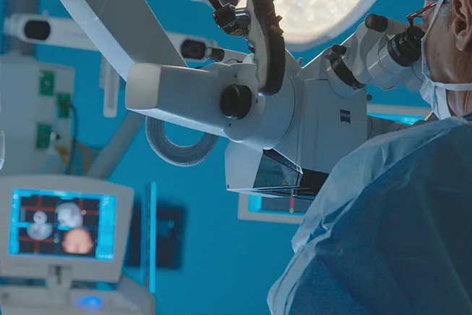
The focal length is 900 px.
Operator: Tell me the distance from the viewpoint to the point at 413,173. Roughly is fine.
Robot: approximately 106 cm
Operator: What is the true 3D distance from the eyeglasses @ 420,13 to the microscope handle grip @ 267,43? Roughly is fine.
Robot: approximately 24 cm
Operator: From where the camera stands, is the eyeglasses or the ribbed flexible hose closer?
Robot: the eyeglasses
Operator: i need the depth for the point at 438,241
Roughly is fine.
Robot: approximately 104 cm
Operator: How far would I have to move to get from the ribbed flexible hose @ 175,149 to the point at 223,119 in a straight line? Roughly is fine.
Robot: approximately 24 cm
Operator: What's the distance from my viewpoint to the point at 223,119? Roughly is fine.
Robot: approximately 132 cm
